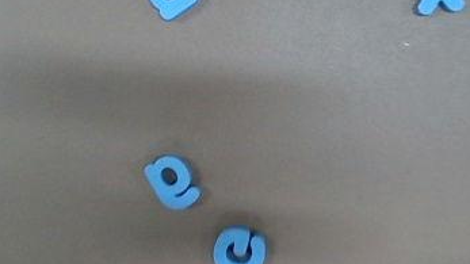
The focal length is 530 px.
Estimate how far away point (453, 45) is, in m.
0.30
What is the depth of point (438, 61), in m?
0.30
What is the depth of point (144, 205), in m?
0.32
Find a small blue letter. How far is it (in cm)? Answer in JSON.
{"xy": [178, 194], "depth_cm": 31.6}
